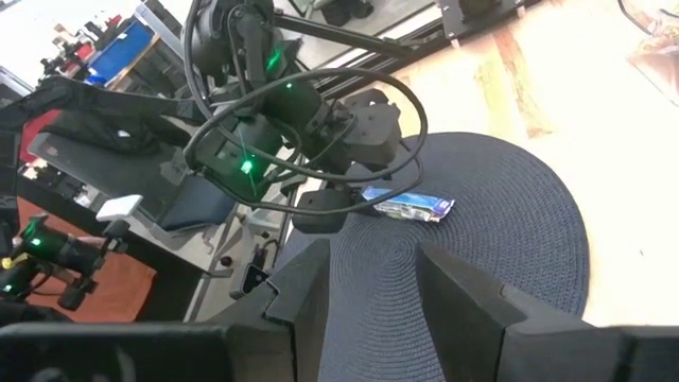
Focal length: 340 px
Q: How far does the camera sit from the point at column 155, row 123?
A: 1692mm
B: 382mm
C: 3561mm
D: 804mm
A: A
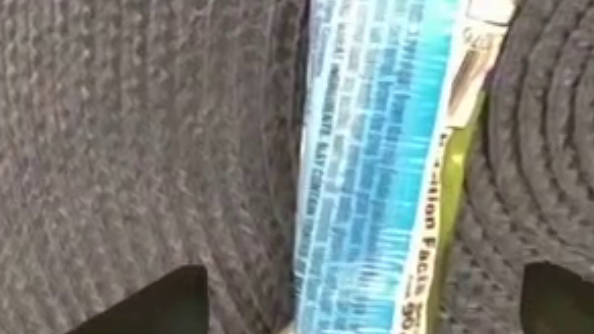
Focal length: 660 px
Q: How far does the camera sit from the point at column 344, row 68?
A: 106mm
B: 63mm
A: A
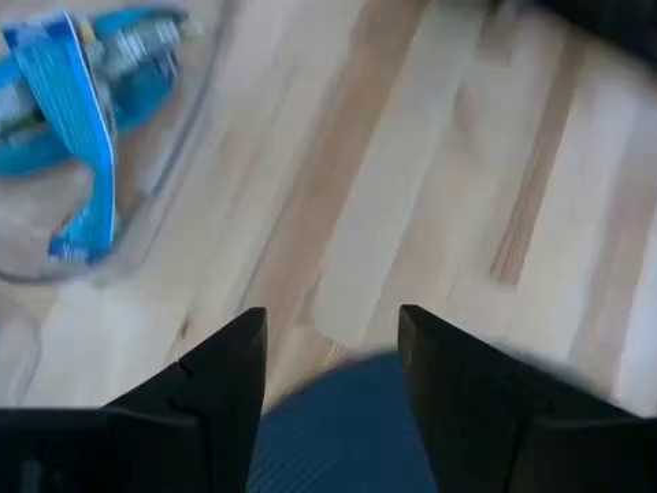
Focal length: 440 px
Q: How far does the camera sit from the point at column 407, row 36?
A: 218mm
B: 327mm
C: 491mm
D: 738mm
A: B
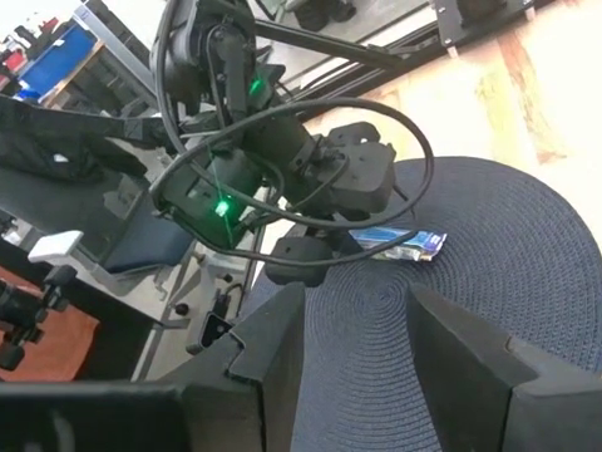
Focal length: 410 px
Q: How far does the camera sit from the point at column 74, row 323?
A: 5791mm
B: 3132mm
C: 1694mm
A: C
